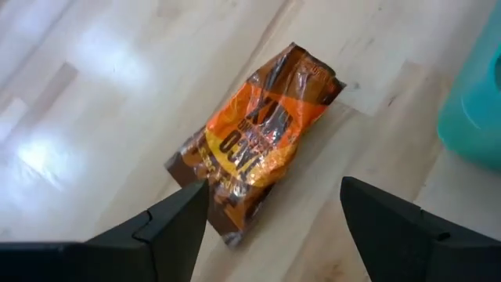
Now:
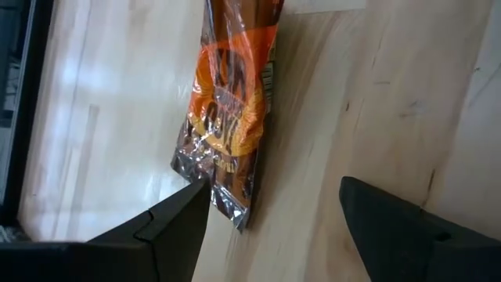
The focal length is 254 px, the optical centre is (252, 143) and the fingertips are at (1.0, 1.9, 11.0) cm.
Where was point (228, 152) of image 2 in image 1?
[241, 178]
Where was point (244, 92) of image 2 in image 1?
[278, 140]
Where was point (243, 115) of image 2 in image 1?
[270, 156]
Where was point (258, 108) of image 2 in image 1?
[288, 157]
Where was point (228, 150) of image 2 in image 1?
[241, 176]
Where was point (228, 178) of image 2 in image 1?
[233, 200]
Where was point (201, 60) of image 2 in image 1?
[241, 93]
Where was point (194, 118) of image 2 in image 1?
[210, 135]
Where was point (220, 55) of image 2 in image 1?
[266, 101]
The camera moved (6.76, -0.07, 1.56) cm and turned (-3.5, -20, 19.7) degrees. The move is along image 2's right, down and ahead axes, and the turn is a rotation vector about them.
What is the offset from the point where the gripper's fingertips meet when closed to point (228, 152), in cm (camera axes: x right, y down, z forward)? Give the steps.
Same point in image 1: (241, 178)
Lens distortion: small
Without the rotation = (241, 178) rotated by (3.5, 20, -19.7) degrees = (341, 150)
Parallax in x = 341 − 228 = 113 px
Pixels from centre = 341 − 252 = 89 px
Depth = (focal length × move right − pixels from centre × move ahead) ÷ parallax = (254 × 6.76 − 89 × 1.56) ÷ 113 = (1717.04 − 138.84) ÷ 113 = 1578.2 ÷ 113 = 14.0 cm
Right of the camera = (x − centre x) × depth ÷ focal length = (228 − 252) × 14.0 ÷ 254 = -1.3 cm
Down from the camera = (y − centre y) × depth ÷ focal length = (152 − 143) × 14.0 ÷ 254 = 0.5 cm
From the fingertips = (right, down, depth) − fingertips = (-1.3, 0.5, 14.0) − (1.0, 1.9, 11.0) = (-2.3, -1.4, 3.0) cm
If I closed now, would that point be between the fingertips? no
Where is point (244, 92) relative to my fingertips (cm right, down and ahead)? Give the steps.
Same point in image 1: (278, 140)
Lens distortion: small
Without the rotation = (278, 140) rotated by (3.5, 20, -19.7) degrees = (368, 98)
Parallax in x = 368 − 244 = 124 px
Pixels from centre = 368 − 252 = 116 px
Depth = (focal length × move right − pixels from centre × move ahead) ÷ parallax = (254 × 6.76 − 116 × 1.56) ÷ 124 = (1717.04 − 180.96) ÷ 124 = 1536.08 ÷ 124 = 12.4 cm
Right of the camera = (x − centre x) × depth ÷ focal length = (244 − 252) × 12.4 ÷ 254 = -0.4 cm
Down from the camera = (y − centre y) × depth ÷ focal length = (92 − 143) × 12.4 ÷ 254 = -2.5 cm
From the fingertips = (right, down, depth) − fingertips = (-0.4, -2.5, 12.4) − (1.0, 1.9, 11.0) = (-1.4, -4.4, 1.4) cm
If I closed now, would that point be between the fingertips? no
